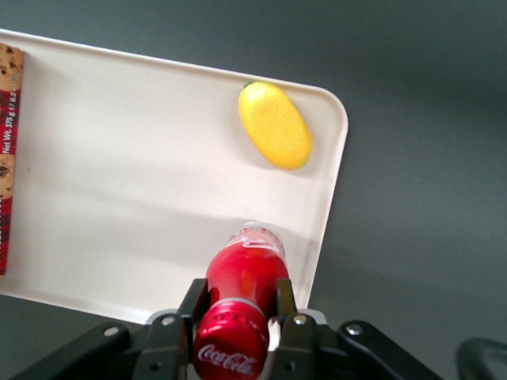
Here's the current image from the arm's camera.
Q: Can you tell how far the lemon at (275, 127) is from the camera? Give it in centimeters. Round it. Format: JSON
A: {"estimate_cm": 25}
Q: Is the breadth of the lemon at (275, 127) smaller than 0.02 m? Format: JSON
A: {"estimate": false}
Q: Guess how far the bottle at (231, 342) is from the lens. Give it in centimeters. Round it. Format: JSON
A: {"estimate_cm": 11}
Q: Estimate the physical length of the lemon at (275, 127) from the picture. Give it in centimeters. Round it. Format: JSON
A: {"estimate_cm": 9}
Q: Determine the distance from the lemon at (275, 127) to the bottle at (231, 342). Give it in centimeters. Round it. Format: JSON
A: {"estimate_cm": 18}
